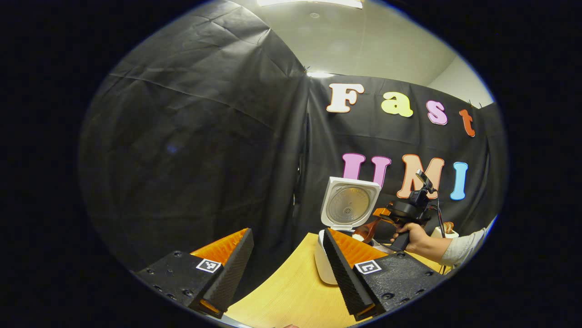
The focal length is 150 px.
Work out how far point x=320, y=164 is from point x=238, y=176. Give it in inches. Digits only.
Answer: 22.6
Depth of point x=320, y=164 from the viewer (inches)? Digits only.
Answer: 36.3
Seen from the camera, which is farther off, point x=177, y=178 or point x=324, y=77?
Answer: point x=324, y=77
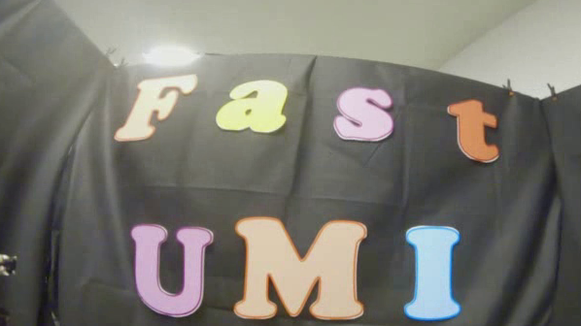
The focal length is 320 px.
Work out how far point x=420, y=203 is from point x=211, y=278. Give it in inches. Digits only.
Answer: 26.1
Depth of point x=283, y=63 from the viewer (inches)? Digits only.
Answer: 46.0
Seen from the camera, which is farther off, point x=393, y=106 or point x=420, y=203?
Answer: point x=393, y=106
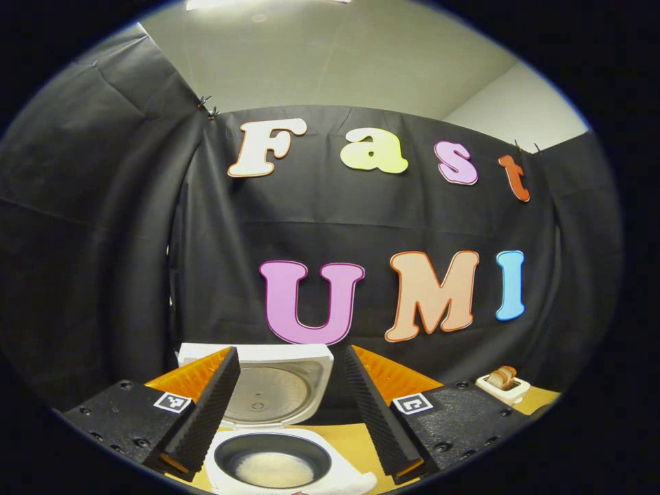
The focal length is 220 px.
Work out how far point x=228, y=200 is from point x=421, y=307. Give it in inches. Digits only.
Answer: 28.3
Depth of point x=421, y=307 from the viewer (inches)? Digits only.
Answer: 23.1
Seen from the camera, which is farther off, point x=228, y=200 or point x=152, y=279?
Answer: point x=228, y=200
